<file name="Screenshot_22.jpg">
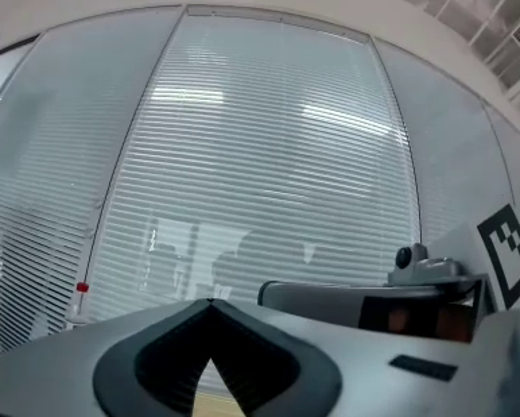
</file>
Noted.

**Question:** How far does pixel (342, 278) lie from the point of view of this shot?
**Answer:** Approximately 0.592 meters.

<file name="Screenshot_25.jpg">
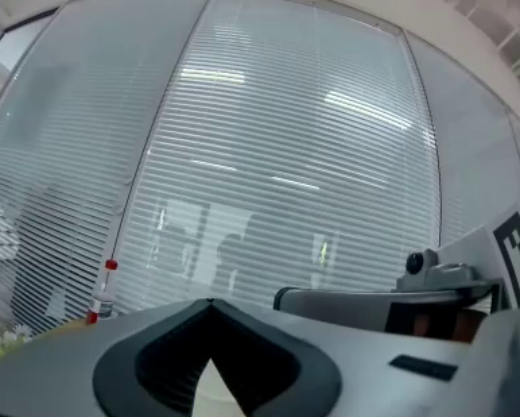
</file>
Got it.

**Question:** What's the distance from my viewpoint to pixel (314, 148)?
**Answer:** 0.642 meters from the camera.

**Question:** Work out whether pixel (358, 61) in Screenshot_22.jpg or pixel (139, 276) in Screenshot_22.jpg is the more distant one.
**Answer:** Pixel (358, 61) in Screenshot_22.jpg.

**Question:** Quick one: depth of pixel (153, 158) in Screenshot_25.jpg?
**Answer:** I'd estimate 0.557 meters.

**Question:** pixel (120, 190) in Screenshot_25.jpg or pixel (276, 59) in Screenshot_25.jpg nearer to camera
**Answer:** That's pixel (120, 190) in Screenshot_25.jpg.

